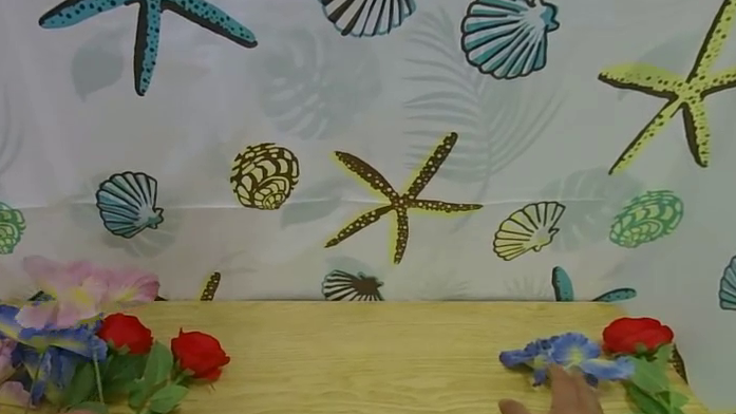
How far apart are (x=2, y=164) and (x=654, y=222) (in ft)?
2.700

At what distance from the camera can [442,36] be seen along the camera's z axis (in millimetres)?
575

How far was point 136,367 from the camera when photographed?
0.592 m

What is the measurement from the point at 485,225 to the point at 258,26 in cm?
39.6

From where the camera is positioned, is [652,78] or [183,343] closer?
[183,343]

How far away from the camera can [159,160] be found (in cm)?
59.0

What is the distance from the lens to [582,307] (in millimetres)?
855

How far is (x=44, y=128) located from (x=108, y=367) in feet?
1.036

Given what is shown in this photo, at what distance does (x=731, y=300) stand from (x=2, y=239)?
0.868m

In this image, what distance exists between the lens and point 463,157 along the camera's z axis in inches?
25.99

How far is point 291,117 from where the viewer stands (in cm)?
59.5

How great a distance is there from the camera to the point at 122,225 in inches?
24.94

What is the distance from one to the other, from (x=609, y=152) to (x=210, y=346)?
21.22 inches

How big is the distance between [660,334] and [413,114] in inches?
17.37

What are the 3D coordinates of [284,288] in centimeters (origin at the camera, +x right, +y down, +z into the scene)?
(-12.1, 13.0, 75.1)

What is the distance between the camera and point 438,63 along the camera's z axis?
1.939 feet

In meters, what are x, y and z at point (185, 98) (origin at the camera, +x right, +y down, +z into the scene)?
(-0.192, -0.128, 0.553)

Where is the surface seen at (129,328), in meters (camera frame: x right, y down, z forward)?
(-0.290, 0.163, 0.599)

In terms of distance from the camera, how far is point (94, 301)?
1.327 ft
